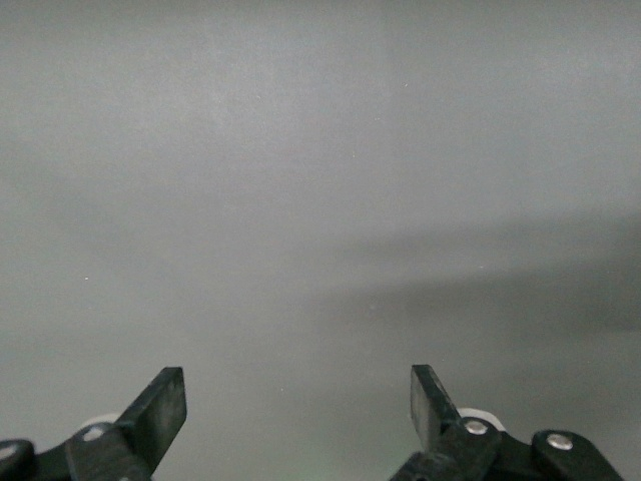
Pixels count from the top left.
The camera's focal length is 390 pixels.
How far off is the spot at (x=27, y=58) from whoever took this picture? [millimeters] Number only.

469

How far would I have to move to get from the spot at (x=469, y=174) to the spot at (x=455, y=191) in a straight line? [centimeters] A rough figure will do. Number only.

3

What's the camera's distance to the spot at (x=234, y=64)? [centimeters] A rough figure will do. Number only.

47

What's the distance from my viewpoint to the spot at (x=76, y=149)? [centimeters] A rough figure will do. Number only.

49

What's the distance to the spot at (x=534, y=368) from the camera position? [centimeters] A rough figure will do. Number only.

56

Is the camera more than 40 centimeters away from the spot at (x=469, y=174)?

Yep.

